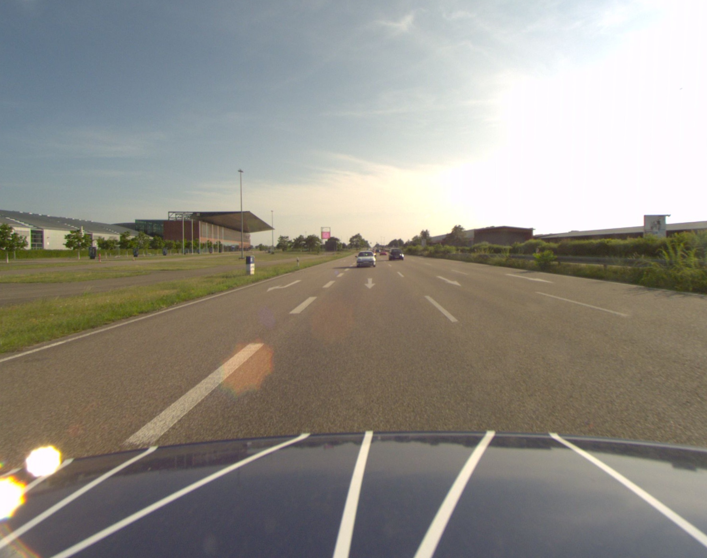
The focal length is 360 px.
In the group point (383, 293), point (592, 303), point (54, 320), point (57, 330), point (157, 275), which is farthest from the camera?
point (157, 275)

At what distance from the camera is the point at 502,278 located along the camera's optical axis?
16.9 meters

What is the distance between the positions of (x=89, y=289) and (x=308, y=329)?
2395cm

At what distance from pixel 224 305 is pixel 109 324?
131 inches

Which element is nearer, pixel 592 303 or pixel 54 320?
pixel 592 303

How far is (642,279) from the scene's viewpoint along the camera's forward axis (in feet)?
39.9

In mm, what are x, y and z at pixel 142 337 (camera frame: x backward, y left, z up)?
(-7765, 4340, -1178)

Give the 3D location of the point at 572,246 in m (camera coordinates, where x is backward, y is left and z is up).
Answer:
(-55.34, -34.93, 5.22)

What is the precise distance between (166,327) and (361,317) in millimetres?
4536

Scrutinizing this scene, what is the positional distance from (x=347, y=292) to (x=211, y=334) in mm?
6808

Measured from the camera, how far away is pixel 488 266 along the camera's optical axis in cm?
2556

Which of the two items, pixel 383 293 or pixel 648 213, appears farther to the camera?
pixel 648 213

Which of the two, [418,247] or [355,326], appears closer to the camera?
[355,326]

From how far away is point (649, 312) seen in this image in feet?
26.3

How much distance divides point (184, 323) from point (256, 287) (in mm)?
8372

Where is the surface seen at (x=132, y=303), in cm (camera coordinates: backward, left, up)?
(-1266, 744, -78)

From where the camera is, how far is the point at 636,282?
12.3 m

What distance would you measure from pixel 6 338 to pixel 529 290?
14359 mm

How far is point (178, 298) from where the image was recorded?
1269cm

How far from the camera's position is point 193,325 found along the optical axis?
8.83 m

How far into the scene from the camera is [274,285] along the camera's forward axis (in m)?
18.0

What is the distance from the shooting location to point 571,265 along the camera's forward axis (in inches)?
745

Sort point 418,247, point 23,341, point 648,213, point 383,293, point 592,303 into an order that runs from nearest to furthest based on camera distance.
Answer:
point 23,341 → point 592,303 → point 383,293 → point 648,213 → point 418,247
